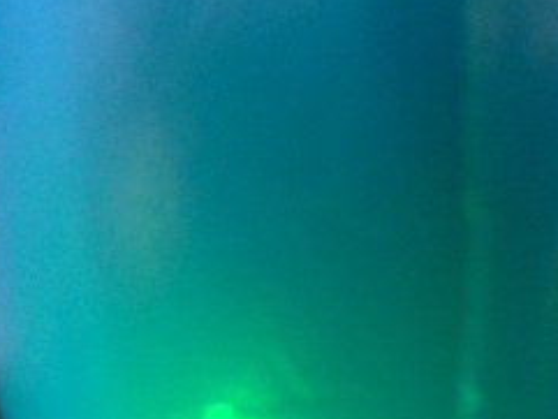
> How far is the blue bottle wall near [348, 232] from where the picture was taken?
4.5 cm.
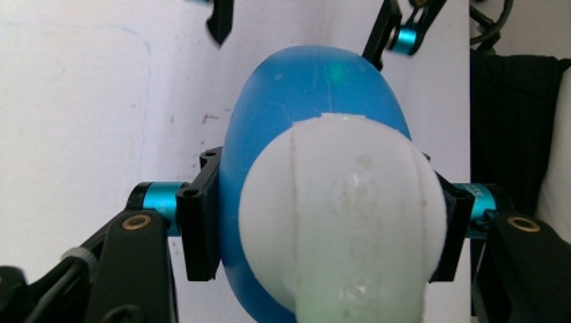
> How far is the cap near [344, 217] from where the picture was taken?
5.2 cm.
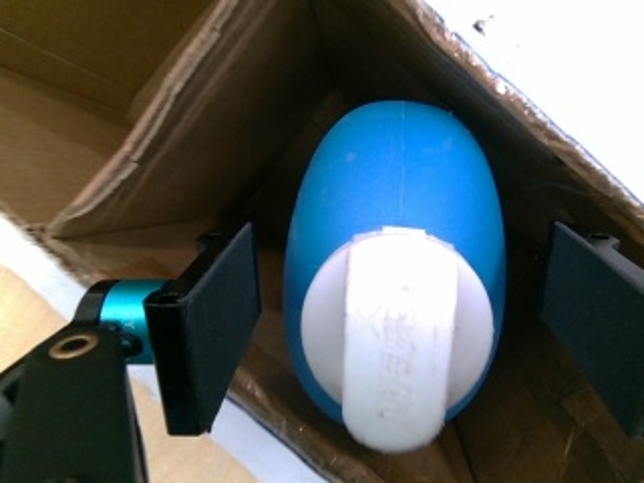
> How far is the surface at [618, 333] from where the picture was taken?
7.3 cm.
